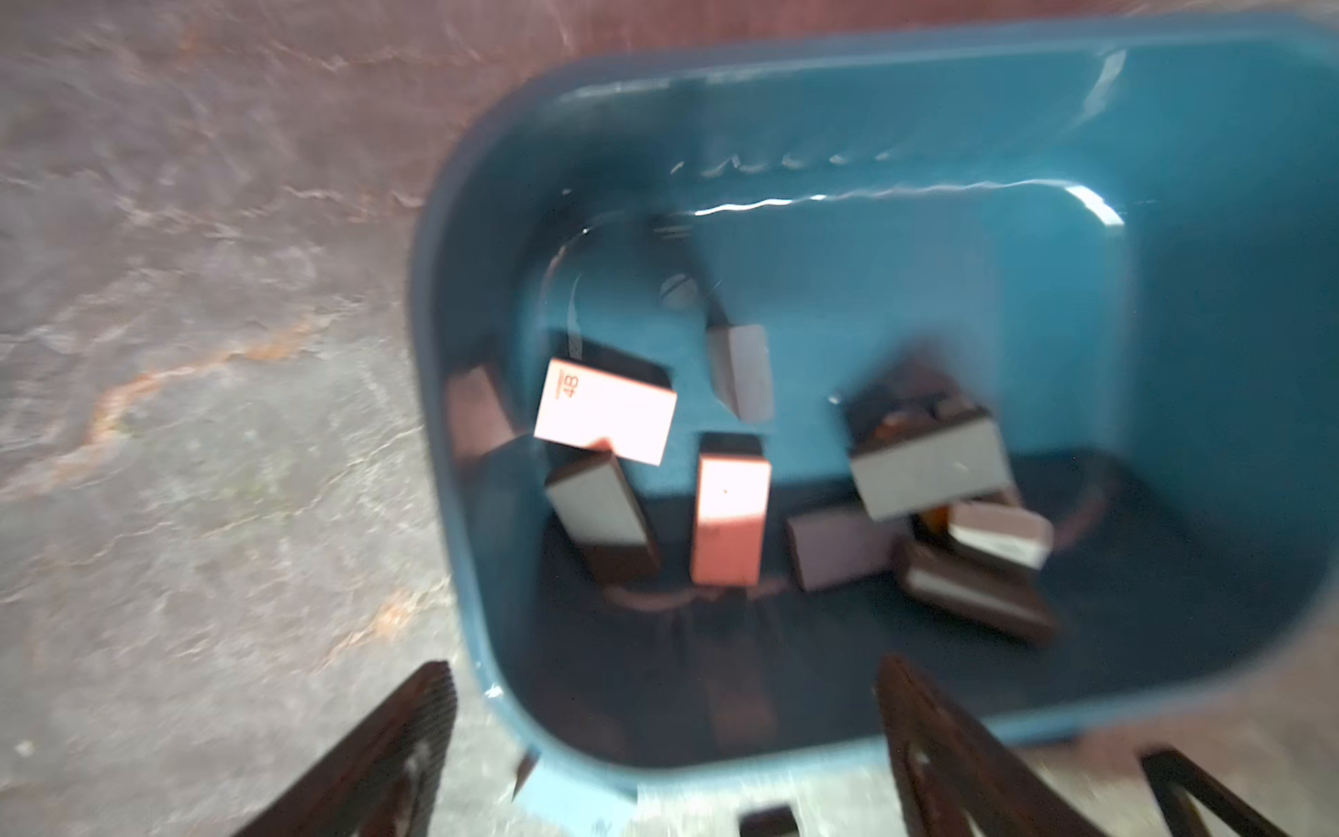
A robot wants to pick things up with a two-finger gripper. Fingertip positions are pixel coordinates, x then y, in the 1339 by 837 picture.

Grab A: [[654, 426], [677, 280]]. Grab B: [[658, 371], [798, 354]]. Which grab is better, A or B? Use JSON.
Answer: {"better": "B", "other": "slips"}

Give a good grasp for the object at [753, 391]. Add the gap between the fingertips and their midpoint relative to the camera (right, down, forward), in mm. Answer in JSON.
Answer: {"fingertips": [[679, 372], [778, 359]], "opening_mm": 33, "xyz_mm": [21, -16, 157]}

